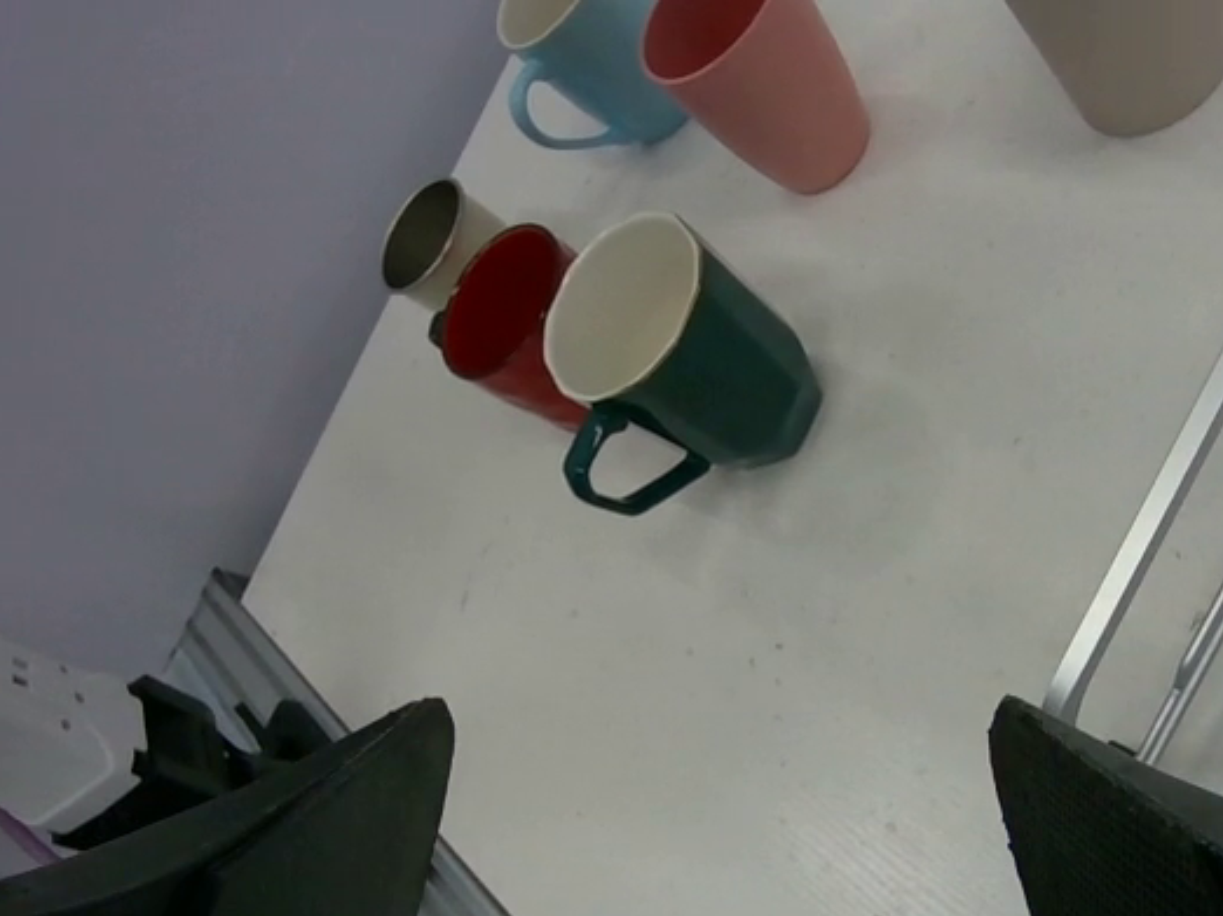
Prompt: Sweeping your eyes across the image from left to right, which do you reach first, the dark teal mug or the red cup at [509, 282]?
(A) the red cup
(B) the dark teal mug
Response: A

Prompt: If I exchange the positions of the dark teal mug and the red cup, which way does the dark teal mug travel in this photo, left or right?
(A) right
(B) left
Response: B

